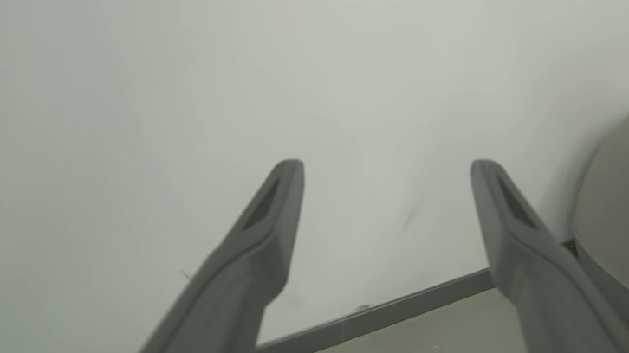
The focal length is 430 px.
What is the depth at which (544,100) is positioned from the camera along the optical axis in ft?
1.654

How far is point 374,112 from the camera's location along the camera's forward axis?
1.492ft

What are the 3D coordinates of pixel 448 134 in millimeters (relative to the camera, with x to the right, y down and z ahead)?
(163, -49, 497)

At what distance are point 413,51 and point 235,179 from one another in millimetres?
228

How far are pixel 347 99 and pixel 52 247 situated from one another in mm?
313

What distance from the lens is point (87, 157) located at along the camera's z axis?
41.1 centimetres

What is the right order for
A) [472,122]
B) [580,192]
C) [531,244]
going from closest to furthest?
[531,244] → [472,122] → [580,192]

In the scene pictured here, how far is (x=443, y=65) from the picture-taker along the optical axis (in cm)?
44.2

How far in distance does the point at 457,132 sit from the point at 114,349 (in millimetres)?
462

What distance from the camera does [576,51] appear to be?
0.471 meters

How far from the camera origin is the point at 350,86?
17.00 inches

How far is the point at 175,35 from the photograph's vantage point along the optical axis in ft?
1.212

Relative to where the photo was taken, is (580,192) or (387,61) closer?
(387,61)

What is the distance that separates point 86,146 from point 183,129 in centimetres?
7.9

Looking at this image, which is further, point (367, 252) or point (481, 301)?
point (481, 301)

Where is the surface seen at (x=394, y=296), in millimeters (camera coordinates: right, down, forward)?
(119, 174, 632)

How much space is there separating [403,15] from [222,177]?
0.808 ft

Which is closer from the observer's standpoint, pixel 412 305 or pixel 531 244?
pixel 531 244

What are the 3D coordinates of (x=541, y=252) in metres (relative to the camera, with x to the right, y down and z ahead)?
(0.038, 0.013, 0.068)

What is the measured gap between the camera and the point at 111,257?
474 millimetres

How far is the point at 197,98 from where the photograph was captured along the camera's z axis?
404mm

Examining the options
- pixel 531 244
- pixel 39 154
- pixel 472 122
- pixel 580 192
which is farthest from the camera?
pixel 580 192

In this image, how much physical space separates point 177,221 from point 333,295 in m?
0.235
